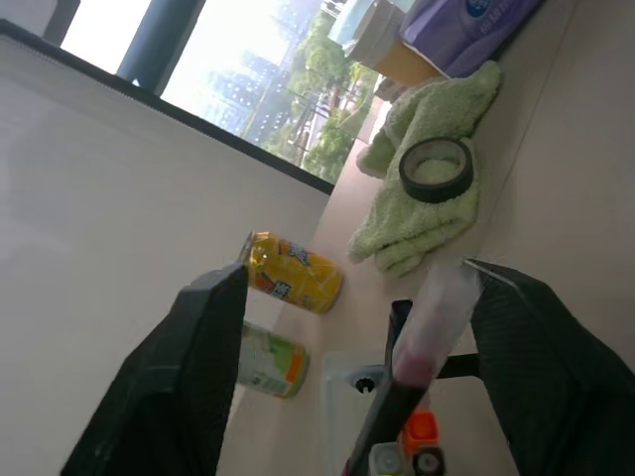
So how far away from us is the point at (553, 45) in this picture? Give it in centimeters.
26.3 cm.
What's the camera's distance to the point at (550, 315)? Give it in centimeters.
6.9 cm.
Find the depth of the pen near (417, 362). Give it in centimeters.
8.3 cm.
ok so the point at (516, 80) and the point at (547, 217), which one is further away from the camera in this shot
The point at (516, 80).
